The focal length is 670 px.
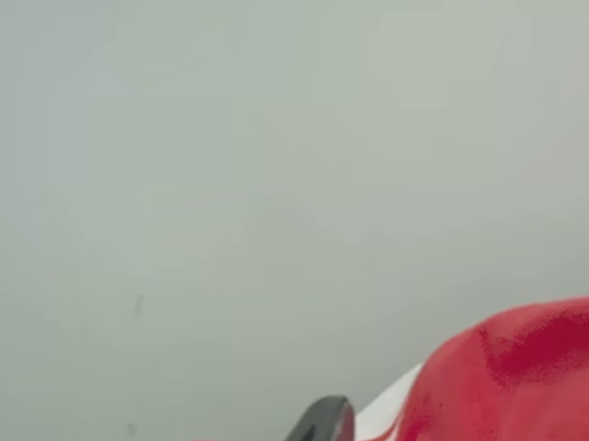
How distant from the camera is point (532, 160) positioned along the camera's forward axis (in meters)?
0.558

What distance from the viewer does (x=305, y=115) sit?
49.5 cm

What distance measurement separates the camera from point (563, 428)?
0.131 meters

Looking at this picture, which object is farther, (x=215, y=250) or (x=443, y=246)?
(x=443, y=246)

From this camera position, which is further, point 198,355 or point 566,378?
point 198,355

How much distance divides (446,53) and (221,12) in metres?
0.157

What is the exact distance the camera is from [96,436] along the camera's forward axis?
0.506 meters

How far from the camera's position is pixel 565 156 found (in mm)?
566

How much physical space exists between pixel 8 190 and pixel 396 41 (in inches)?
10.28

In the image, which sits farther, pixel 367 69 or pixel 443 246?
pixel 443 246

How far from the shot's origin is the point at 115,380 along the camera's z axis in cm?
50.1

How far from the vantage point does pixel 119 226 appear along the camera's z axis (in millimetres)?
477

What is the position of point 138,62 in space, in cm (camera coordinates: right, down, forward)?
(-8.6, -8.9, 45.9)

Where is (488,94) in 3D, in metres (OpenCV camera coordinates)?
(0.148, -0.100, 0.530)

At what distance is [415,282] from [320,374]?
110 mm

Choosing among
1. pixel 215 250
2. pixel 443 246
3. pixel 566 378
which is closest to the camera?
pixel 566 378

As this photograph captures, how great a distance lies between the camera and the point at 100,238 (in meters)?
0.477

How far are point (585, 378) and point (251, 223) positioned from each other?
377 mm

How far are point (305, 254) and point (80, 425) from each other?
7.78 inches

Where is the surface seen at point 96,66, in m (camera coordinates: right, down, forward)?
(-0.108, -0.084, 0.454)

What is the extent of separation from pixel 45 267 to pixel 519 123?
35.7 cm

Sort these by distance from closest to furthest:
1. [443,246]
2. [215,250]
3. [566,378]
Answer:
[566,378], [215,250], [443,246]

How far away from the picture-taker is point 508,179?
55.6 centimetres
